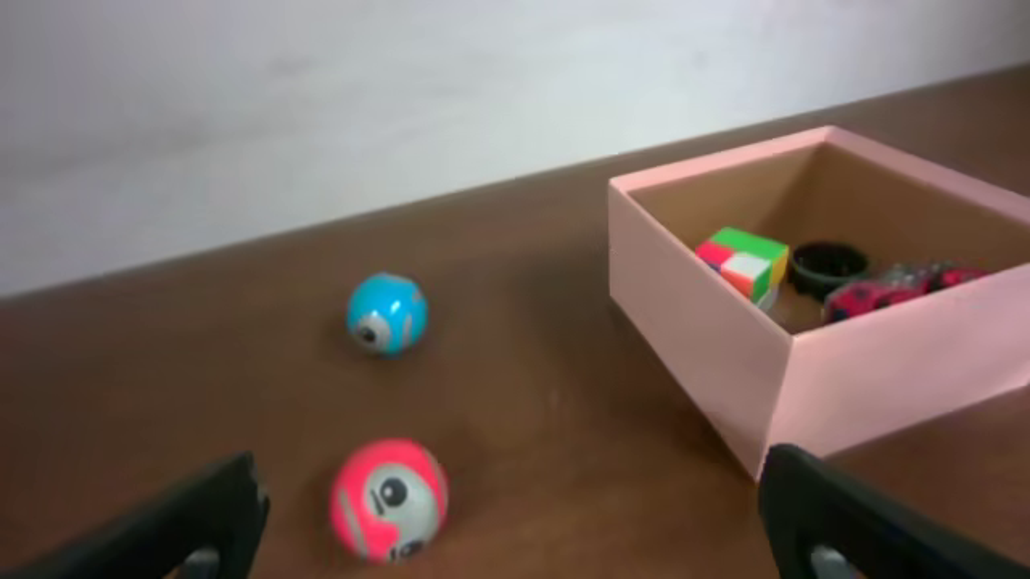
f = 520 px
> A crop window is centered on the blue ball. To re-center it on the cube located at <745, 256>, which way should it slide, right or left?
right
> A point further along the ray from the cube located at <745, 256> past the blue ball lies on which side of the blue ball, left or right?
left
